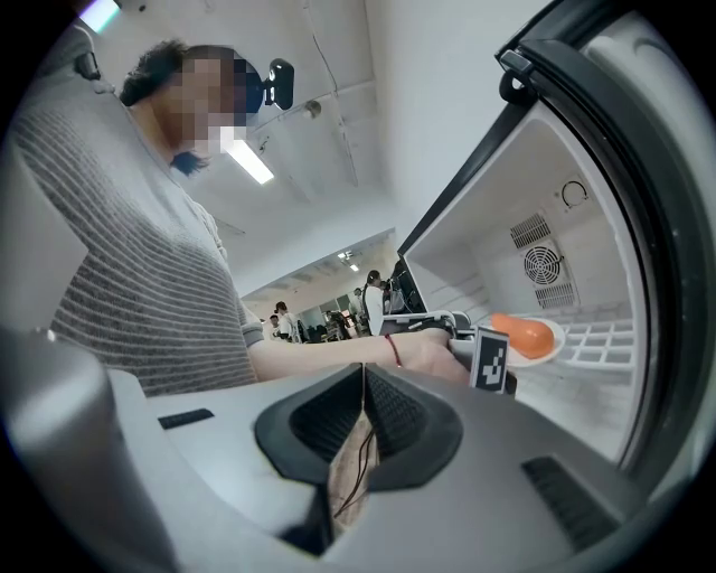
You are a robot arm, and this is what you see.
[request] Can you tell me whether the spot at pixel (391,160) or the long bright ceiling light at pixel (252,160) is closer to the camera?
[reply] the long bright ceiling light at pixel (252,160)
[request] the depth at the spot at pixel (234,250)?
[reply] ~2.91 m
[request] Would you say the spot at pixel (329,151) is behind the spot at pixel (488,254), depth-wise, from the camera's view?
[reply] yes
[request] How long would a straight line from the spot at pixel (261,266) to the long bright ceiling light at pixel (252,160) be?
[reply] ~1.91 m
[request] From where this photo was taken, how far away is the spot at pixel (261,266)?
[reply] ~2.81 m
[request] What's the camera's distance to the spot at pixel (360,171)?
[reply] ~2.42 m
